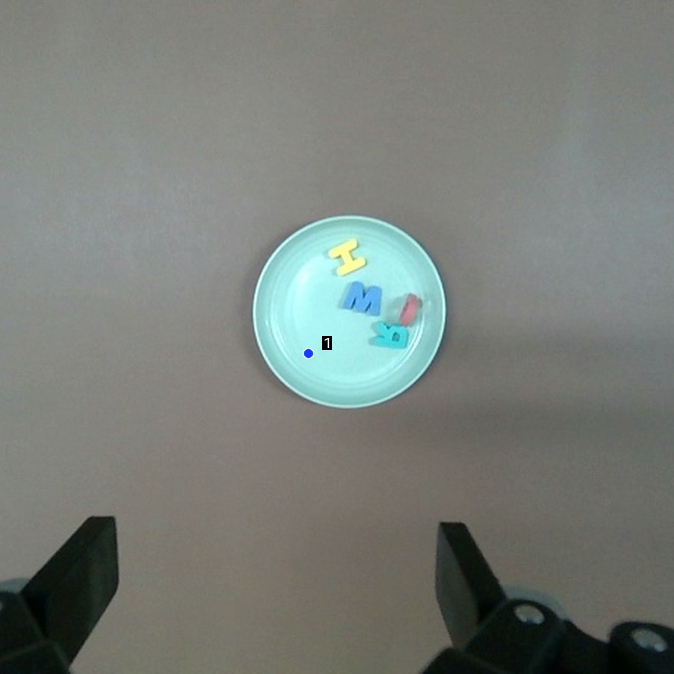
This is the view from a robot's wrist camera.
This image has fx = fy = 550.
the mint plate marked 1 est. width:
20 cm
